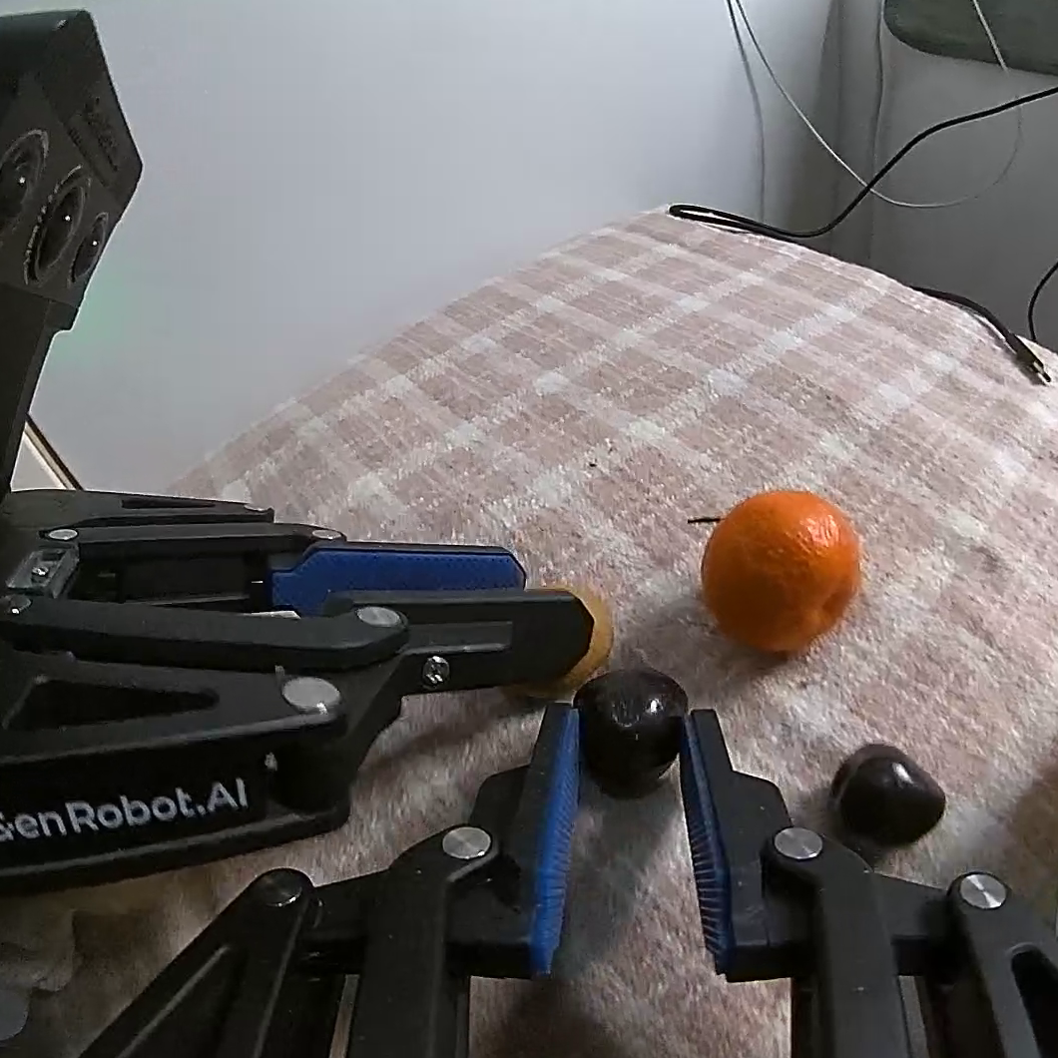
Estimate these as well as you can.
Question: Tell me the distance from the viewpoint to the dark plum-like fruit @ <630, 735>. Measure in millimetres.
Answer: Maybe 118 mm.

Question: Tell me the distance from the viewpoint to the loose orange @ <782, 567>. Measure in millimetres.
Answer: Maybe 128 mm.

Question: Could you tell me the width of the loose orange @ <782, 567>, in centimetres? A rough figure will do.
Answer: I'd estimate 4 cm.

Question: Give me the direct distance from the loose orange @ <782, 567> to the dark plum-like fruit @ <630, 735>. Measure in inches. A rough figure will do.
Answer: approx 2 in

